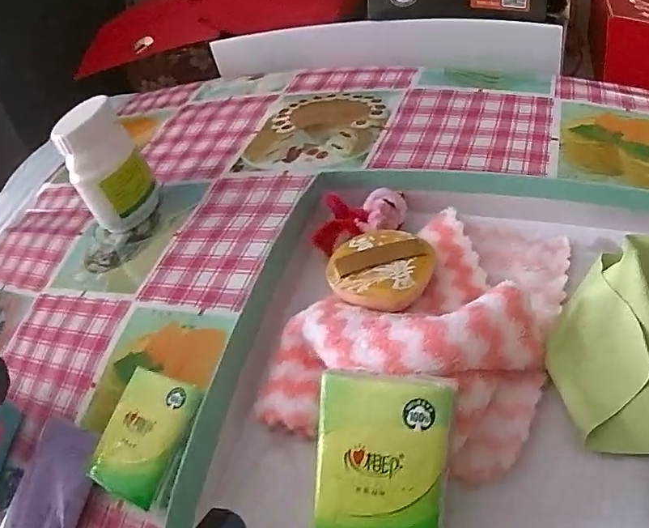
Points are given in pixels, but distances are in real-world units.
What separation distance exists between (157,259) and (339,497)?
238 mm

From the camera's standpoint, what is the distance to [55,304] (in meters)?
0.35

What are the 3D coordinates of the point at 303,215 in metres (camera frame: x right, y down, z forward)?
(-0.013, -0.028, 0.289)

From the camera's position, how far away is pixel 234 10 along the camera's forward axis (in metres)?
0.55

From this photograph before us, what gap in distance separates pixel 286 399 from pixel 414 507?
3.09 inches

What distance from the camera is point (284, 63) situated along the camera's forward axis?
1.823 feet

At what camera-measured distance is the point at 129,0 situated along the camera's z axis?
0.85m

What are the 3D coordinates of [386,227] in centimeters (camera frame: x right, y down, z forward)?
(3.2, -1.9, 26.3)

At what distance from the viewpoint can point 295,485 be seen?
198 mm

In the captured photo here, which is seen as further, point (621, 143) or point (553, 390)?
point (621, 143)

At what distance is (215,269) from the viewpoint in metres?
0.32

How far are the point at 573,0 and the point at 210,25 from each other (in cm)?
45.6

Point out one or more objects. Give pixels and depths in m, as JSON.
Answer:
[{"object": "tray", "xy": [215, 412], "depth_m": 0.211}]

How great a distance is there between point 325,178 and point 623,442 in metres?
0.22

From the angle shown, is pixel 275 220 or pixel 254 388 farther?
pixel 275 220

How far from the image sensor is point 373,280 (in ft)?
0.74

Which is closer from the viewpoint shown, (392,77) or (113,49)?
(392,77)

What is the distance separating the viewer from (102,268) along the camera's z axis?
0.36 meters
